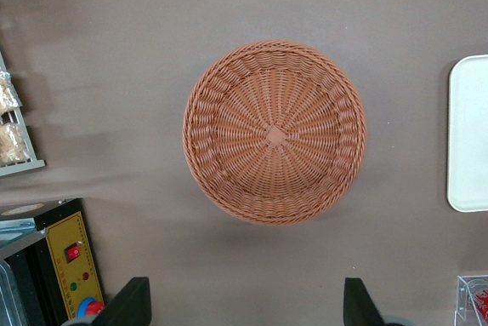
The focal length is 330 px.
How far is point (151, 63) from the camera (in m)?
0.57
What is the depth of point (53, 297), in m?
0.53
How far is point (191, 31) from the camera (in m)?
0.55
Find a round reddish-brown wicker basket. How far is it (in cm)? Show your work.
Location: (275, 122)
Edges: (183, 132), (366, 132)
Apparent size = 366 − 183 = 183 px
Real size ≈ 29.2 cm
Depth = focal length × real size / apparent size = 330 × 29.2 / 183 = 52.7 cm
